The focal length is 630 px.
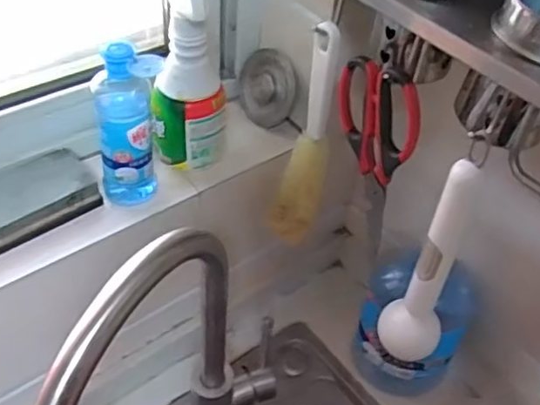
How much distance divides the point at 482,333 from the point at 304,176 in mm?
314

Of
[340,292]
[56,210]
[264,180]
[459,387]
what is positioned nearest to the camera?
[56,210]

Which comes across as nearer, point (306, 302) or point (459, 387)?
point (459, 387)

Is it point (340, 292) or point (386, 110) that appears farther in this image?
point (340, 292)

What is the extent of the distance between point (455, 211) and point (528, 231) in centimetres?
18.8

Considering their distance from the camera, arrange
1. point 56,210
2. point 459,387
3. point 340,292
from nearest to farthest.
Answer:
point 56,210, point 459,387, point 340,292

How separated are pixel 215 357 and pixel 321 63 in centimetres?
29.9

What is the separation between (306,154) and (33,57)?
29.0 cm

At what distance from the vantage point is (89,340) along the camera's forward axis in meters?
0.376

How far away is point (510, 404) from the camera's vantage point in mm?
762

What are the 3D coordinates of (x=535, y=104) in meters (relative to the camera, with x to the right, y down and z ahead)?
(0.176, -0.065, 0.412)

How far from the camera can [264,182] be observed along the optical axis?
0.725 m

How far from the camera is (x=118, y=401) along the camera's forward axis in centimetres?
72.5

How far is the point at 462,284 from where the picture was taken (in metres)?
0.683

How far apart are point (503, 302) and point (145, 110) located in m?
0.462

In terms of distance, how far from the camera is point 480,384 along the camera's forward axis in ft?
2.601

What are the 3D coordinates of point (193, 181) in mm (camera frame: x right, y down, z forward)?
(-79, -22, 656)

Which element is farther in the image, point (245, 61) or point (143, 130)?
point (245, 61)

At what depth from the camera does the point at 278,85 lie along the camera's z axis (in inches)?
27.40

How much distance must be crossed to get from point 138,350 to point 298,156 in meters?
0.288

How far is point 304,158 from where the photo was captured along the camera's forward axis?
25.39 inches

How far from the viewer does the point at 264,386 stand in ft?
2.282

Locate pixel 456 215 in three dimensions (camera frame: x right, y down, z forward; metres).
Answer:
(0.150, 0.010, 0.502)
